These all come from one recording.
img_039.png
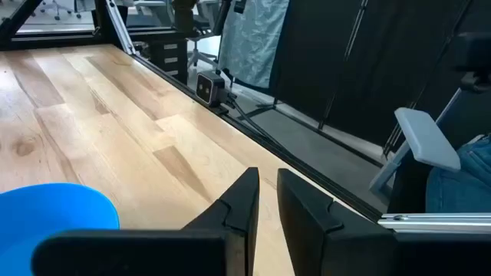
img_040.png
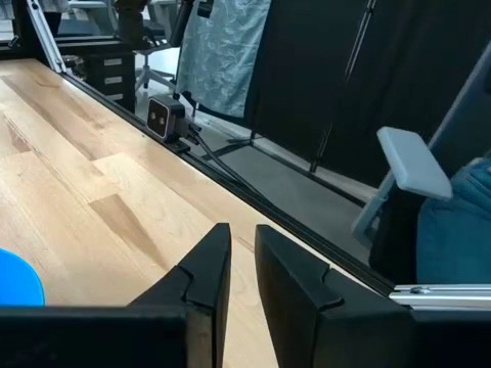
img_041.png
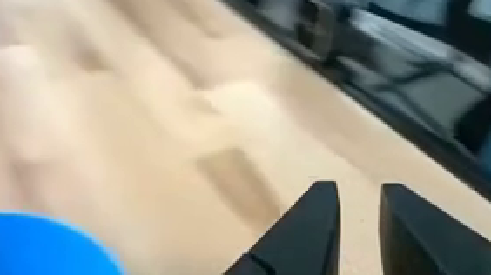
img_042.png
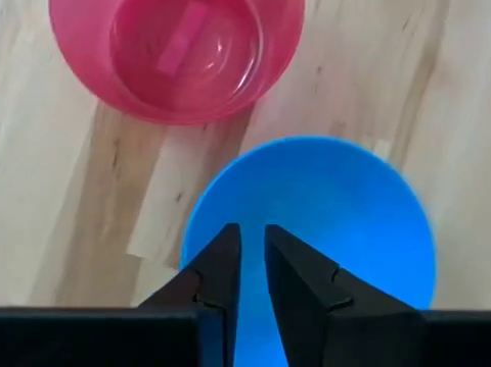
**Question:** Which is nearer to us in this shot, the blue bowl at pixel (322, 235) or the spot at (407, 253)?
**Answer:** the spot at (407, 253)

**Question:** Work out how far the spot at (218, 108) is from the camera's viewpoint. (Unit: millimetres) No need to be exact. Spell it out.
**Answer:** one hundred ninety-seven millimetres

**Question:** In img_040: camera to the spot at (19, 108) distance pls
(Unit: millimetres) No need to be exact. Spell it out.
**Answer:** four hundred thirteen millimetres

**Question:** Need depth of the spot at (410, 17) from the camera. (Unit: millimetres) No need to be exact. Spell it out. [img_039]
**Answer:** one thousand two hundred forty-one millimetres

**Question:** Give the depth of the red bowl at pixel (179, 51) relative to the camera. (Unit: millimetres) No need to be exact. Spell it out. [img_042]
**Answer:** one hundred ninety-five millimetres

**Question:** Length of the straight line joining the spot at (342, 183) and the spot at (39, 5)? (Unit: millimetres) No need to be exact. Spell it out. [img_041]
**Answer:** three hundred five millimetres

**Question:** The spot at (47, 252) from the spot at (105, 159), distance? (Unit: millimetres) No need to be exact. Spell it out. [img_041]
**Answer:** ninety-two millimetres

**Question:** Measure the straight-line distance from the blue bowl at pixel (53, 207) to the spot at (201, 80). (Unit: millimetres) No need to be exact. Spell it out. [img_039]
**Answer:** two hundred seventy-six millimetres

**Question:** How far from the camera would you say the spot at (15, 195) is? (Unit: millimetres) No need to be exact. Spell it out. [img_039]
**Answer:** one hundred ninety-two millimetres

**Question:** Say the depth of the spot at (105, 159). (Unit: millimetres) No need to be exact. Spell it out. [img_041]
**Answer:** three hundred nineteen millimetres

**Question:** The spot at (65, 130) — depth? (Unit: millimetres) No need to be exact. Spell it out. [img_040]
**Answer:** three hundred eighty-six millimetres

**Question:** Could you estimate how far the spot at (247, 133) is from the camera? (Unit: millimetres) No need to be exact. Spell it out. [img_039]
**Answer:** three hundred sixty-six millimetres

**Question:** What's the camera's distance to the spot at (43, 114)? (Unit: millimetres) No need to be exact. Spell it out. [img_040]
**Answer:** four hundred eleven millimetres

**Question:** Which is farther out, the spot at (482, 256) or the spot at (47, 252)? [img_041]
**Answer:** the spot at (47, 252)

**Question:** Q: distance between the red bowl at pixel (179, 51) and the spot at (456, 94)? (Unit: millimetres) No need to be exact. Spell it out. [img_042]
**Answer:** one hundred seventy-five millimetres

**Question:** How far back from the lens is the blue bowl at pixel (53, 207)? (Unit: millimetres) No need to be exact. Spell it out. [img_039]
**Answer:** two hundred four millimetres

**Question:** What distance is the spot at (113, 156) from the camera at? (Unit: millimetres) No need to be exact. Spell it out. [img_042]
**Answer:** one hundred eighty-nine millimetres

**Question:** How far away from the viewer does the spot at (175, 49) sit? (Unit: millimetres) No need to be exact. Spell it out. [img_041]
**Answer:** four hundred twenty-two millimetres

